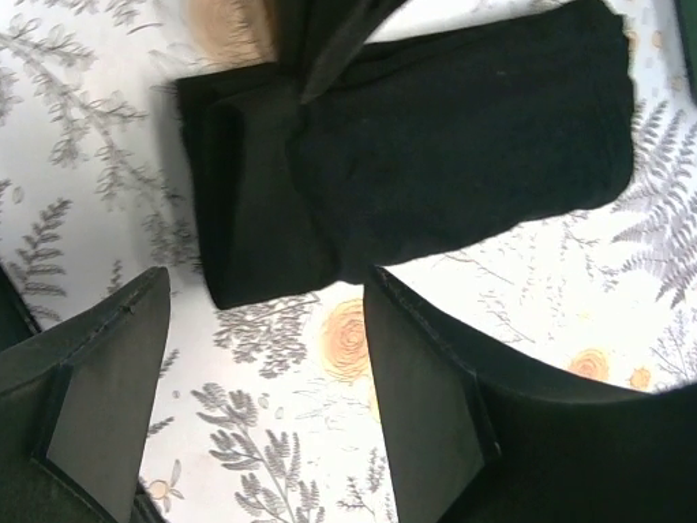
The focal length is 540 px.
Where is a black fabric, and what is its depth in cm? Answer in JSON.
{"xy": [453, 137], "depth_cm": 22.4}
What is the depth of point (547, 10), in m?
0.261
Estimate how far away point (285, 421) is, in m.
0.235
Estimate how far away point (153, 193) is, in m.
0.196
